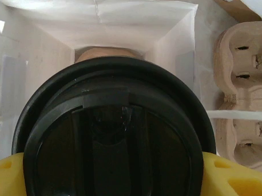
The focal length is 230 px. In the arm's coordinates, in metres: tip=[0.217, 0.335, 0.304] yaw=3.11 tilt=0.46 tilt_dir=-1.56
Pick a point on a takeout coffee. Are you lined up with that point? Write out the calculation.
Takeout coffee: at (114, 137)
Going straight down, the gripper lands at: (113, 167)
Error right in the picture ≈ 0.001 m
Error up in the picture ≈ 0.015 m
Picture right, in the arm's axes = (cos(yaw), sin(yaw)) = (cos(3.11), sin(3.11)) = (-1.000, 0.032)
Picture up, in the arm's axes = (-sin(yaw), cos(yaw)) = (-0.032, -1.000)
Move = error right × picture right + error up × picture up = 0.001 × (-1.000, 0.032) + 0.015 × (-0.032, -1.000) = (-0.001, -0.015) m
Target = tip + move = (0.217, 0.335) + (-0.001, -0.015) = (0.216, 0.320) m
Distance to move = √((-0.001)² + (-0.015)²) = 0.015 m
Lined up (within 0.02 m)? 0.015 < 0.02, so yes
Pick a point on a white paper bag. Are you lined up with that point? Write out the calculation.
White paper bag: at (94, 14)
Going straight down, the gripper lands at: (113, 167)
Error right in the picture ≈ -0.014 m
Error up in the picture ≈ 0.084 m
Picture right, in the arm's axes = (cos(yaw), sin(yaw)) = (cos(3.11), sin(3.11)) = (-1.000, 0.032)
Picture up, in the arm's axes = (-sin(yaw), cos(yaw)) = (-0.032, -1.000)
Move = error right × picture right + error up × picture up = -0.014 × (-1.000, 0.032) + 0.084 × (-0.032, -1.000) = (0.011, -0.084) m
Target = tip + move = (0.217, 0.335) + (0.011, -0.084) = (0.228, 0.251) m
Distance to move = √(0.011² + (-0.084)²) = 0.085 m
Lined up (within 0.02 m)? 0.085 ≥ 0.02, so no
